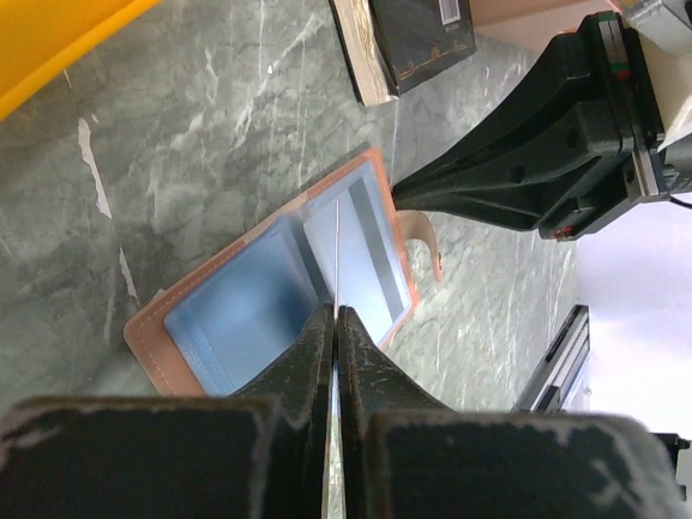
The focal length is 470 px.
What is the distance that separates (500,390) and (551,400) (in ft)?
0.549

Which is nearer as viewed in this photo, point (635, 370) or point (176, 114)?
point (176, 114)

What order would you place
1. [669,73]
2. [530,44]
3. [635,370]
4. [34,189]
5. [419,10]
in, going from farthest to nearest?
[635,370] → [530,44] → [419,10] → [669,73] → [34,189]

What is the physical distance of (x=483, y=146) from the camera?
225mm

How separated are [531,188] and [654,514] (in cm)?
22.9

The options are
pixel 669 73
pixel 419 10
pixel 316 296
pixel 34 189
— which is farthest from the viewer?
pixel 419 10

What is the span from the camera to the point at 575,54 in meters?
0.183

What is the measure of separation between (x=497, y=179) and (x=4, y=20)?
0.189 m

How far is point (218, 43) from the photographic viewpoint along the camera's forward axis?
7.01 inches

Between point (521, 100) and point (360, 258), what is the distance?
0.105 metres

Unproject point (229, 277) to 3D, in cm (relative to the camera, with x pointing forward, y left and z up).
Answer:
(18.1, 4.5, -0.7)

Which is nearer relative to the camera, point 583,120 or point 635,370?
point 583,120

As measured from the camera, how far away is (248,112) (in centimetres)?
19.1

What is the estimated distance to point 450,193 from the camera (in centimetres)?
24.9

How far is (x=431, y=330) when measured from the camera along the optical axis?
325 millimetres

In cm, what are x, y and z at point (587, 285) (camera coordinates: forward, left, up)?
(70.4, -36.2, -4.0)

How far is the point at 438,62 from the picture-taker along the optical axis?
28.2 centimetres

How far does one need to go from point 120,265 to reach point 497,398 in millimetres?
377

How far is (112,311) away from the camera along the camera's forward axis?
0.152 meters

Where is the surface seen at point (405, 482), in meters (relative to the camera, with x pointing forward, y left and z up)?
(0.031, -0.004, -0.015)

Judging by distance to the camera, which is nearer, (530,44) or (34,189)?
(34,189)

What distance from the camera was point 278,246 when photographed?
20.1 cm

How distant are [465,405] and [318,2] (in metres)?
0.308
